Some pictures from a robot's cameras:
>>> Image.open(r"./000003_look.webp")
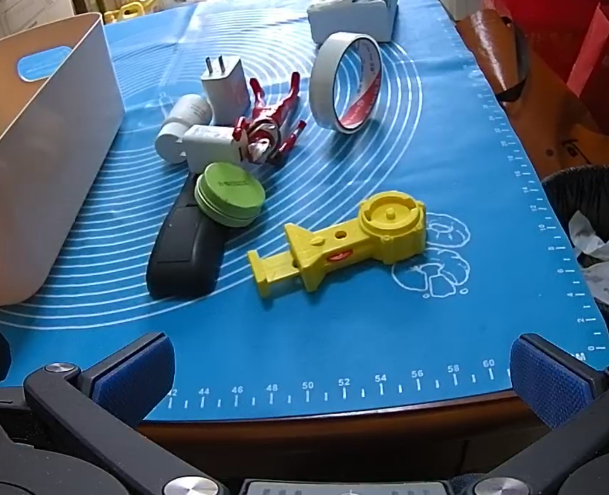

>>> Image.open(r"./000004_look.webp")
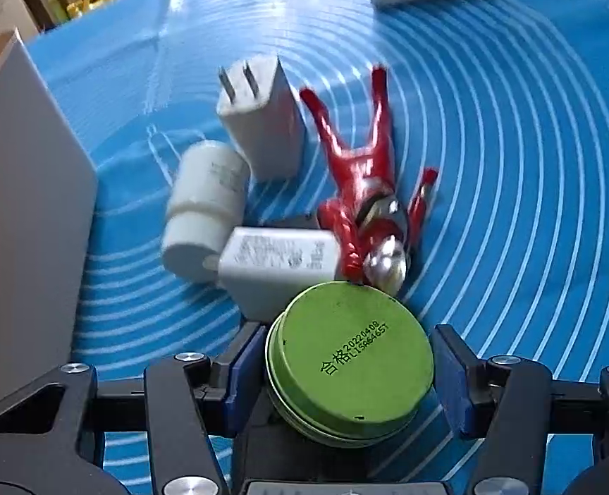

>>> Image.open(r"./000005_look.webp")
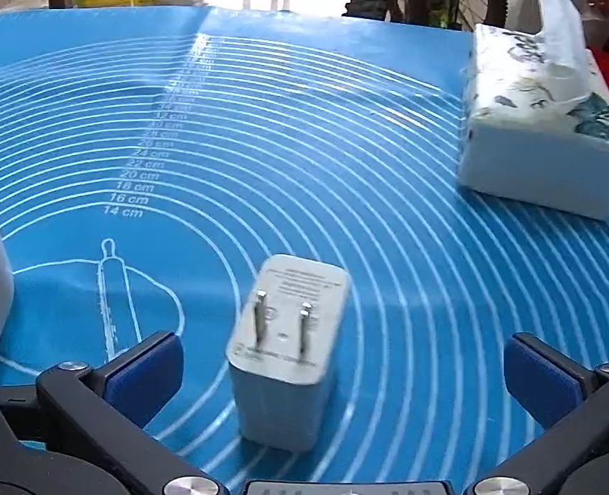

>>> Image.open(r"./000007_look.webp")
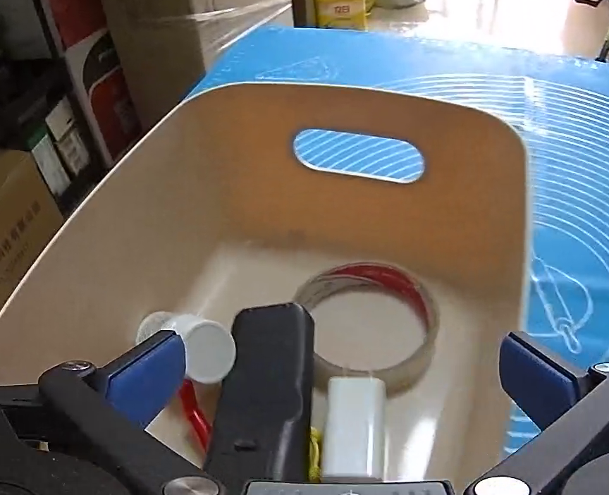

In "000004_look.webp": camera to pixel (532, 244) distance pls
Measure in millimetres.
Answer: 207
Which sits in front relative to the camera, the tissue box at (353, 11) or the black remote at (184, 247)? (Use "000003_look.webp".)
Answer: black remote
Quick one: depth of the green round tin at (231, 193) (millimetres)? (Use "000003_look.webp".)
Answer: 360
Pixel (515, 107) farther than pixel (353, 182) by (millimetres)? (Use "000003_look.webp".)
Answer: 339
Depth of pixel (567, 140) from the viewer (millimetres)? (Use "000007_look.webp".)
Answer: 414
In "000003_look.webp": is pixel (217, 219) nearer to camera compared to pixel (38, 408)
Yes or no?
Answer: No.
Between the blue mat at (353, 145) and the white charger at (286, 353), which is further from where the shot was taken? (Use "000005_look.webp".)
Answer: blue mat
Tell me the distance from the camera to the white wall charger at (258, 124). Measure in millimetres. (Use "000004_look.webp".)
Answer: 249
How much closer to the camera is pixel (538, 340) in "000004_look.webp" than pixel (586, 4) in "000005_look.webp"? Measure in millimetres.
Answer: 921
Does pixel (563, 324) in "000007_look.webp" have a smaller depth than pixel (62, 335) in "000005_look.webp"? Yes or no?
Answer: No.
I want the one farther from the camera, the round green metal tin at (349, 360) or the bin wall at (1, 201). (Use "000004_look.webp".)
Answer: bin wall
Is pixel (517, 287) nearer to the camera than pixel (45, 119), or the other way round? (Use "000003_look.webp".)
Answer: pixel (517, 287)
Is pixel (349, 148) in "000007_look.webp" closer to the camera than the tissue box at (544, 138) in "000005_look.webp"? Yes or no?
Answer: No.
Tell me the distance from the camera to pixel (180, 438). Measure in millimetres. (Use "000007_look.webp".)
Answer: 278
